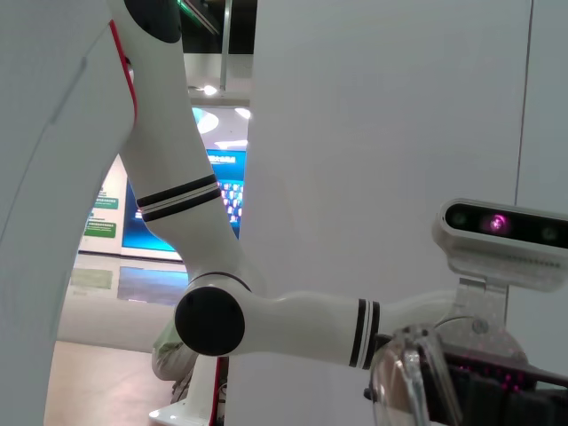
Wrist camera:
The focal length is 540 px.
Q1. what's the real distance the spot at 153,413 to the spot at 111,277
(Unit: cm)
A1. I'd say 256.1 cm.

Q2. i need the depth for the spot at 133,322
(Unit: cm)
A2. Close to 374.2 cm.

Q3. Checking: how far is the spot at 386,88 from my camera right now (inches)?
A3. Close to 31.9 in.

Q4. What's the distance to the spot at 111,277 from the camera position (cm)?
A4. 489.3 cm, roughly.

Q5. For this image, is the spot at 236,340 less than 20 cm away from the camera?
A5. No

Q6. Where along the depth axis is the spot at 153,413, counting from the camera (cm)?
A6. Roughly 255.5 cm from the viewpoint.

